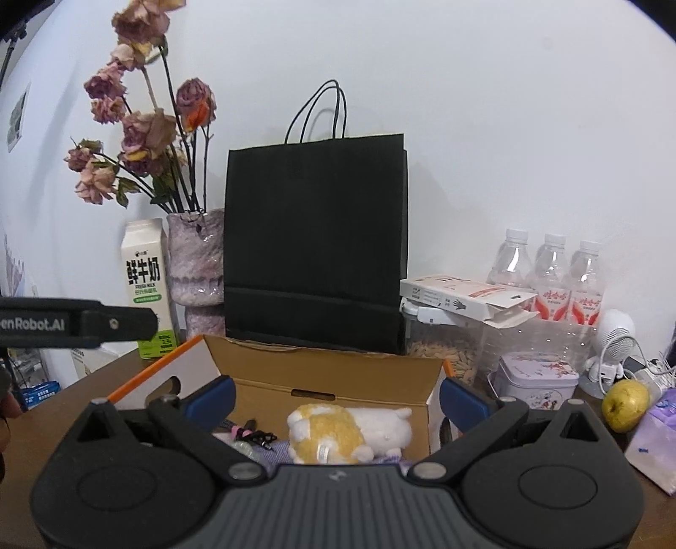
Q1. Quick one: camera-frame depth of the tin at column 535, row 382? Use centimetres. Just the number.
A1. 31.6

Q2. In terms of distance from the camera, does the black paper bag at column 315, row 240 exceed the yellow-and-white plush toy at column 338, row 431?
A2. Yes

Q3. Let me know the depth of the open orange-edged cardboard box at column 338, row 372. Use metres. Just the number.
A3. 0.387

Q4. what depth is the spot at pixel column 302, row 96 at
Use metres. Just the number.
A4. 0.440

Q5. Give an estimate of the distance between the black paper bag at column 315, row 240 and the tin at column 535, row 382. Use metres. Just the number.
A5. 0.324

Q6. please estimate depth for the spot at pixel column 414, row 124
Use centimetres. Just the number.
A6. 40.7

